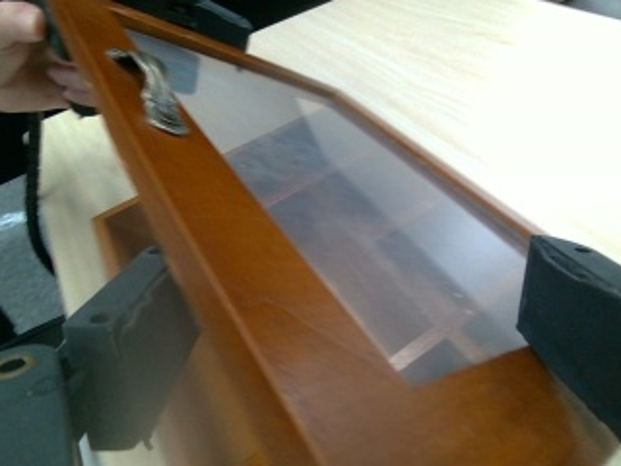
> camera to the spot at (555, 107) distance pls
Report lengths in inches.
The camera is separated from the spot at (555, 107) by 14.4 inches.
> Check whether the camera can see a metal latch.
Yes
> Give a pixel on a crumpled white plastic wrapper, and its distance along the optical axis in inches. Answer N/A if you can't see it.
N/A
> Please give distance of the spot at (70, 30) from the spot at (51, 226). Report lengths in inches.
The Euclidean distance from the spot at (70, 30) to the spot at (51, 226) measures 9.9 inches.
